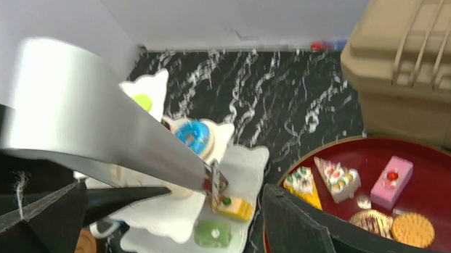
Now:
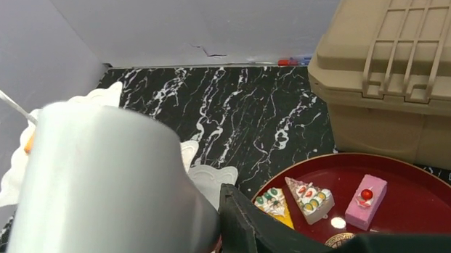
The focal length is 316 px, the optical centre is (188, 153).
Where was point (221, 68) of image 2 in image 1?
[253, 51]
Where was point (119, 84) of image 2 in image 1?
[165, 73]
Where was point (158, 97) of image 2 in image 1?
[192, 80]
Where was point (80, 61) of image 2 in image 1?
[117, 44]
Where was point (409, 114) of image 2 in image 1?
[438, 102]
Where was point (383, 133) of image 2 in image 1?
[412, 118]
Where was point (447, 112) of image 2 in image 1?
out of view
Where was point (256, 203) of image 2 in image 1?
[286, 182]
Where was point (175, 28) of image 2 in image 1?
[209, 13]
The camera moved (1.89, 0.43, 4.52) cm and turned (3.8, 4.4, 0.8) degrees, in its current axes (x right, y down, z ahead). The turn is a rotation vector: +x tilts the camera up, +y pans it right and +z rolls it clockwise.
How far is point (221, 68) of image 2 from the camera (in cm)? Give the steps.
In image 1: (253, 51)
Lens distortion: small
Without the rotation = (253, 51) rotated by (-3.8, -4.4, -0.8) degrees = (226, 74)
Parallax in y = 74 - 68 = 6 px, too small to triangulate
Depth ≈ 72.8 cm
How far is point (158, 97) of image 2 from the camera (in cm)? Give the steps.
In image 1: (192, 80)
Lens distortion: small
Without the rotation = (192, 80) rotated by (-3.8, -4.4, -0.8) degrees = (167, 102)
Parallax in x = 167 - 158 = 9 px, too small to triangulate
Depth ≈ 76.2 cm
